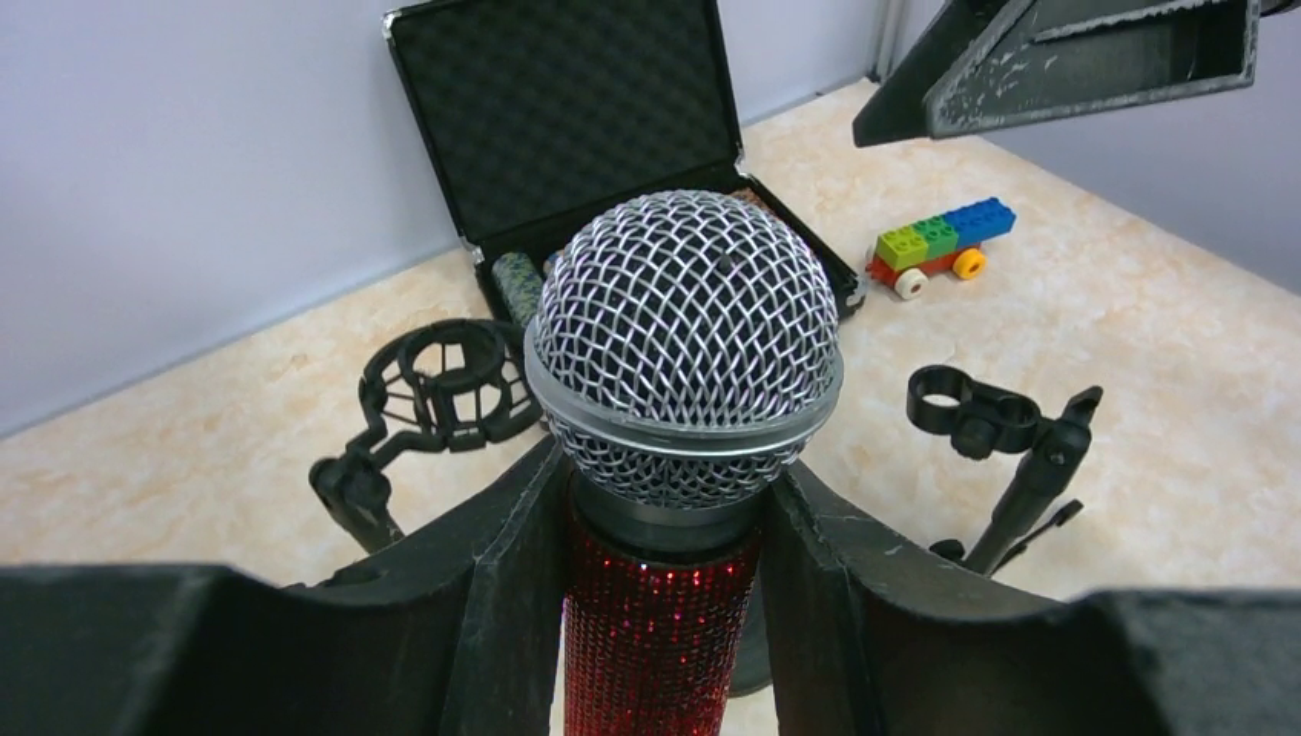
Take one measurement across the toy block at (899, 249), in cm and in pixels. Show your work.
Actual size ≈ 4.1 cm
Edges: (879, 257), (925, 239)
Apparent size = √((925 − 879)² + (257 − 239)²) = 49 px
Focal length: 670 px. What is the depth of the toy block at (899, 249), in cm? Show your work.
Distance = focal length × actual size / apparent size = 670 × 4.1 / 49 = 56.1 cm
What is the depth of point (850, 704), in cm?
7.2
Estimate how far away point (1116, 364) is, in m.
0.54
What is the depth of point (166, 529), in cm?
49.0
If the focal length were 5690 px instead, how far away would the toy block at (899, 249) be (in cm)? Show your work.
Distance = focal length × actual size / apparent size = 5690 × 4.1 / 49 = 476.1 cm
